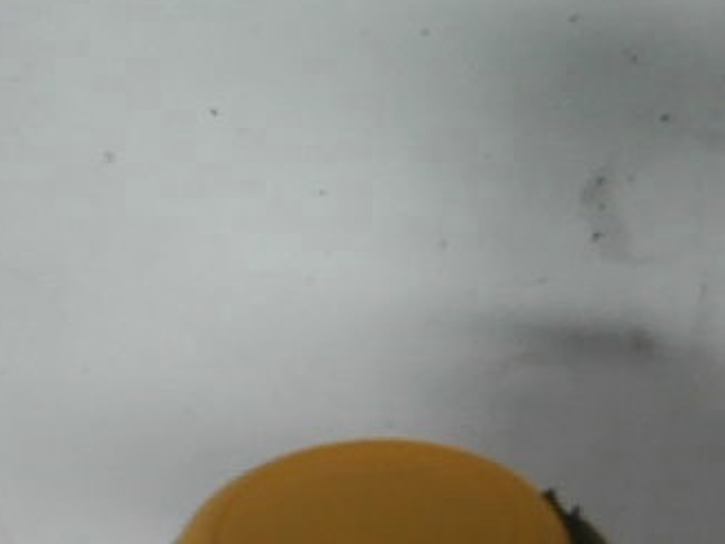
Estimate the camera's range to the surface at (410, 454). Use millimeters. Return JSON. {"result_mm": 105}
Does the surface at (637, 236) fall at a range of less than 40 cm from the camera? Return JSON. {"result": true}
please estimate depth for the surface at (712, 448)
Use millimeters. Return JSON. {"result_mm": 192}
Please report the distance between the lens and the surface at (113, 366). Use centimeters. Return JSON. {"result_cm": 21.0}
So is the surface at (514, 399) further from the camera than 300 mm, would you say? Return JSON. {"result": false}
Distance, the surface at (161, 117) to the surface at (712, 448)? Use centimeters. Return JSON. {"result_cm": 11.6}
